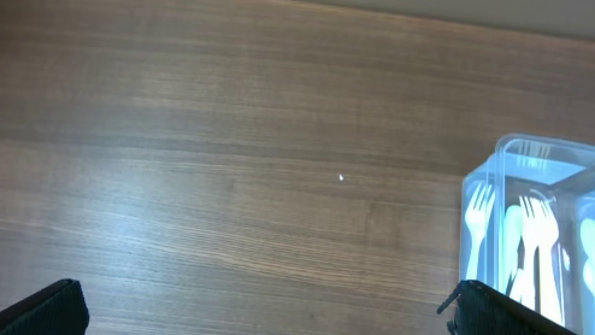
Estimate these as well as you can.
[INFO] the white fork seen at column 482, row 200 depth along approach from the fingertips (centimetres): 32.7
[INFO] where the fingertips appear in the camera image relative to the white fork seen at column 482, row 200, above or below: below
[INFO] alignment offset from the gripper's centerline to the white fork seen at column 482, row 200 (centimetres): right 25.0 / down 17.5
